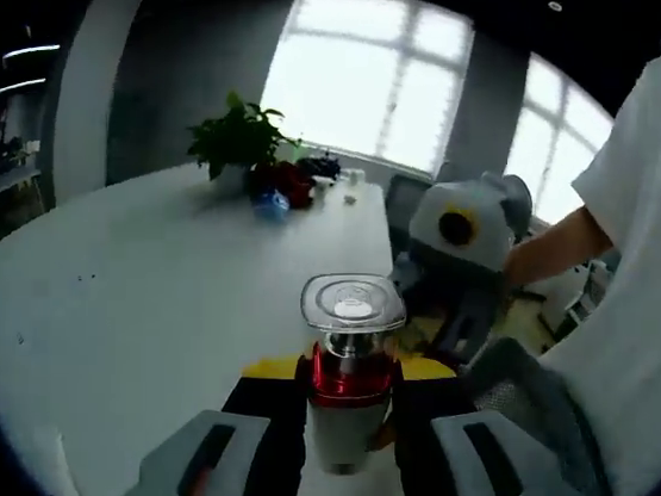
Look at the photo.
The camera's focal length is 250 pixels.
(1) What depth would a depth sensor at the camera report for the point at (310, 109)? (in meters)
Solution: 2.0 m
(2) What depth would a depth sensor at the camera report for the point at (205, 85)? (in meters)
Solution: 1.9 m
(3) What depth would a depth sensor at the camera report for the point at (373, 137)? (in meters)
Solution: 2.0 m
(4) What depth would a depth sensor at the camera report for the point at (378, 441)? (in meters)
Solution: 0.1 m
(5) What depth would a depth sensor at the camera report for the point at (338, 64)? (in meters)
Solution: 1.8 m
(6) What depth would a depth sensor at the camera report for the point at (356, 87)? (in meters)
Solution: 1.9 m
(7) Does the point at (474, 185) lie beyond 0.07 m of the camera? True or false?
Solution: true
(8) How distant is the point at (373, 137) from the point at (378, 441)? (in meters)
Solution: 2.2 m
